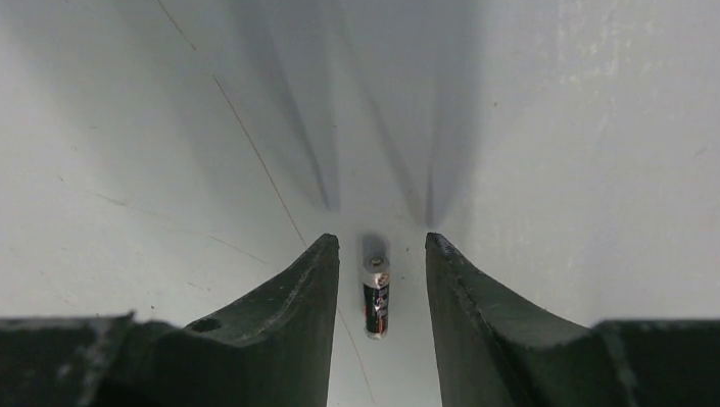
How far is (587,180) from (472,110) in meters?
0.043

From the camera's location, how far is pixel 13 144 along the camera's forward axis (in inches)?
6.30

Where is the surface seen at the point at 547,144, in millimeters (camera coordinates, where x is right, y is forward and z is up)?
(55, 125, 17)

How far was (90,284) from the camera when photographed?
20.7 centimetres

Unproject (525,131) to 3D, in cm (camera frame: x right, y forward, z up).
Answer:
(4.8, 12.4, 2.1)

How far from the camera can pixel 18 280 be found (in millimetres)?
215

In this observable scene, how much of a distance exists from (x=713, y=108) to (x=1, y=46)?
204 mm

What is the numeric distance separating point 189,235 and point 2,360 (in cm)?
14.6

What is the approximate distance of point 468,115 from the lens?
0.407 feet

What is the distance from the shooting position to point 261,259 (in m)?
0.177

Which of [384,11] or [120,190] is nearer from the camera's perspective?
[384,11]

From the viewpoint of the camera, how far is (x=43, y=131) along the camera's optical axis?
0.154 meters

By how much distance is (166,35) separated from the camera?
0.407 ft

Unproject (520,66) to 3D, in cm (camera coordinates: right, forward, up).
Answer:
(4.2, 11.3, 3.6)

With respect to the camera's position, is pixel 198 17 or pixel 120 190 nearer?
pixel 198 17

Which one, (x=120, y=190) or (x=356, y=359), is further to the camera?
(x=356, y=359)

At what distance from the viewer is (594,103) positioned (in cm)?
11.5

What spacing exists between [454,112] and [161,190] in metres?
0.108

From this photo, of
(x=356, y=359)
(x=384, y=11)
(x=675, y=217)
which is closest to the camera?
(x=384, y=11)

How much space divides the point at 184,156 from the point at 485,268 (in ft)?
0.371

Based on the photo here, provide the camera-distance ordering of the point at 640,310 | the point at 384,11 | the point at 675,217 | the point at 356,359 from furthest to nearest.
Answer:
the point at 356,359 → the point at 640,310 → the point at 675,217 → the point at 384,11

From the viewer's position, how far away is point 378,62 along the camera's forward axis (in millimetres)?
119

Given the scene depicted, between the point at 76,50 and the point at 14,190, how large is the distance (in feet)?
0.252
